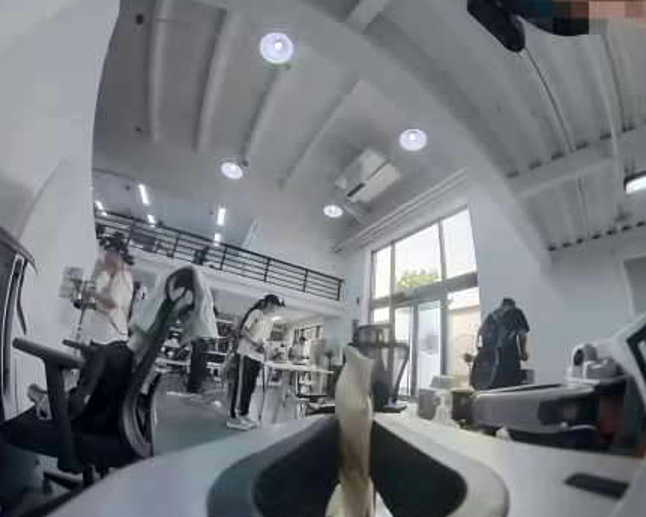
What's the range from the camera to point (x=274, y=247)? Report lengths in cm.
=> 661.7 cm
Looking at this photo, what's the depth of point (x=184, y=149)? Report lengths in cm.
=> 579.7 cm
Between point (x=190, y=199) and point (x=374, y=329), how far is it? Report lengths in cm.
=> 644.7 cm
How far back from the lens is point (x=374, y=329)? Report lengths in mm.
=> 1567 mm
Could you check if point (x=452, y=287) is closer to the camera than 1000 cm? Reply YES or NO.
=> YES
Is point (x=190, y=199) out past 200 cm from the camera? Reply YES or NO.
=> YES
